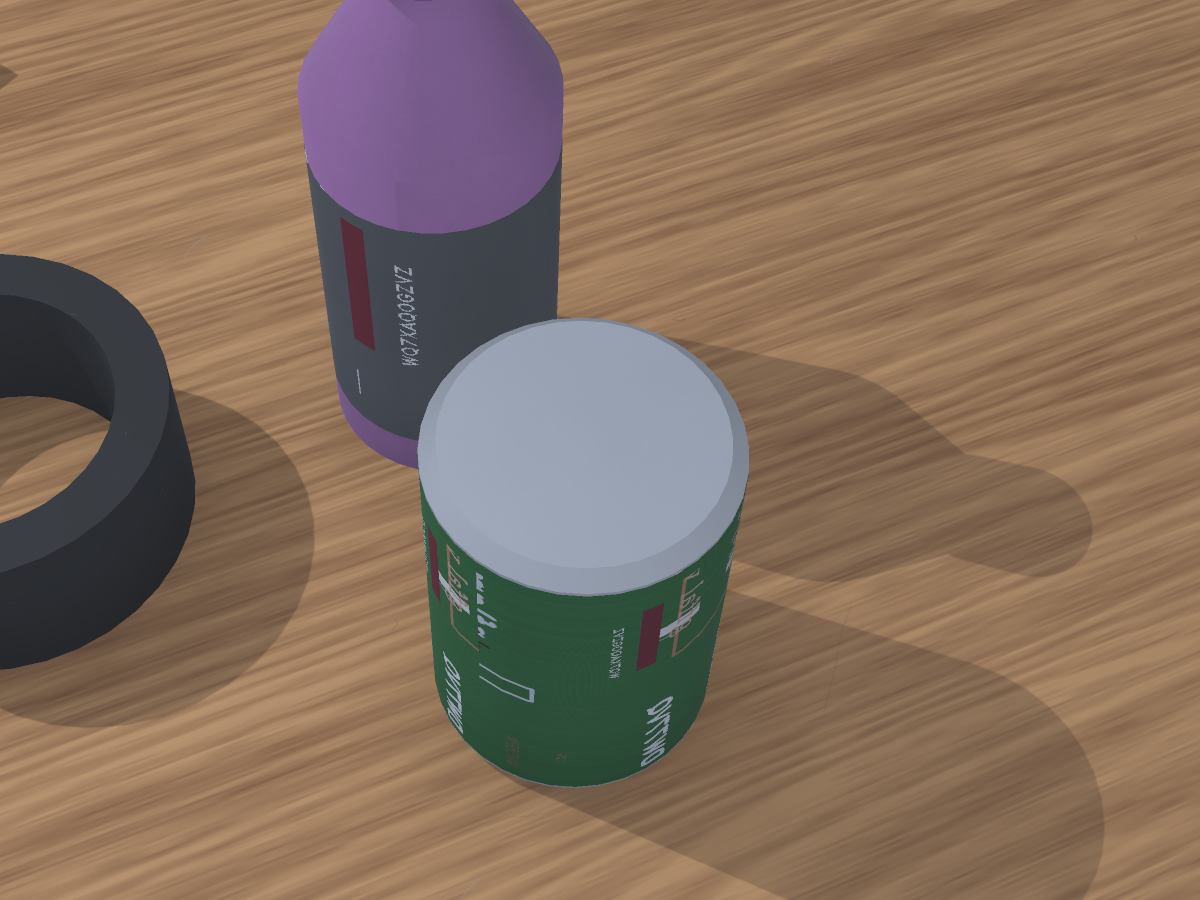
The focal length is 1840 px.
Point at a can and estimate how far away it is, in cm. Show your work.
Location: (578, 545)
Edge pixels: (426, 564), (735, 540)
Apparent span = sqrt((735 - 426)^2 + (564 - 540)^2) = 310 px
Physical span: about 7.1 cm
Distance = focal length * physical span / apparent span = 1840 * 7.1 / 310 = 42.1 cm
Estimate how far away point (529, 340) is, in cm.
42.0
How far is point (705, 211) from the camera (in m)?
0.590
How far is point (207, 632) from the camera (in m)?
0.499
